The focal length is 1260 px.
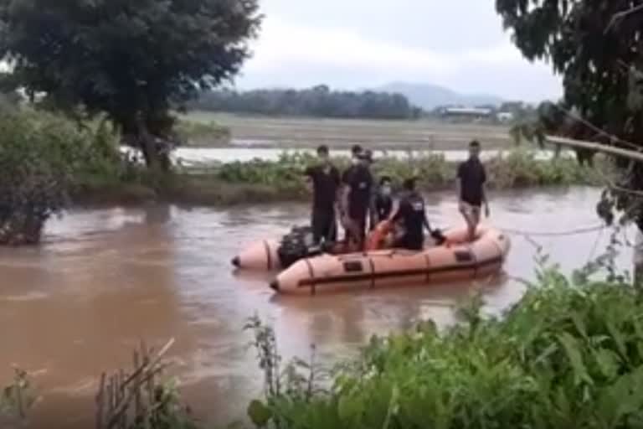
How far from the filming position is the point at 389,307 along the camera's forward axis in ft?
47.0

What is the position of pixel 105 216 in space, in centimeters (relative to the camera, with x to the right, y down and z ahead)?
(-410, 4, 2394)

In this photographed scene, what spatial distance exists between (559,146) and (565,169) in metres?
27.0

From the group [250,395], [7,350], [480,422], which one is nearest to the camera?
[480,422]

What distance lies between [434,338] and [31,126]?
17.1 metres

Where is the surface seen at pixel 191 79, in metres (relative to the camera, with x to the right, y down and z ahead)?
(-2.79, -2.89, 27.06)

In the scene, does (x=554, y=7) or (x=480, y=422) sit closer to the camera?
(x=480, y=422)

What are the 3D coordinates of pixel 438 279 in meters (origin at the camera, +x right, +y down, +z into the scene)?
(1.48, 0.82, 15.98)

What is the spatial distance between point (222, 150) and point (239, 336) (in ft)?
85.0

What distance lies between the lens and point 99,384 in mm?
10094

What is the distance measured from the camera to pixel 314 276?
15.1m

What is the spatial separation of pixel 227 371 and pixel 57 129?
14302mm

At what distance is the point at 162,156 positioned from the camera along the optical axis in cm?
2792

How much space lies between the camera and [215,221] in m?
23.4

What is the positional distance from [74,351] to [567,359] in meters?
7.43

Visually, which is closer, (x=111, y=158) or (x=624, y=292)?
(x=624, y=292)

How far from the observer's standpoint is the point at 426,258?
15945 mm

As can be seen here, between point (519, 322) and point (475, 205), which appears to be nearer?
point (519, 322)

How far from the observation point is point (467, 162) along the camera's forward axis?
1784 centimetres

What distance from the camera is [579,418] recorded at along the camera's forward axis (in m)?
4.59

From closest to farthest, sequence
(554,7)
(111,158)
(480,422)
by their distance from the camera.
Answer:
(480,422)
(554,7)
(111,158)

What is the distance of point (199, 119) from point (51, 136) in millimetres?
24172

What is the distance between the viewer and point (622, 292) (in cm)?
603
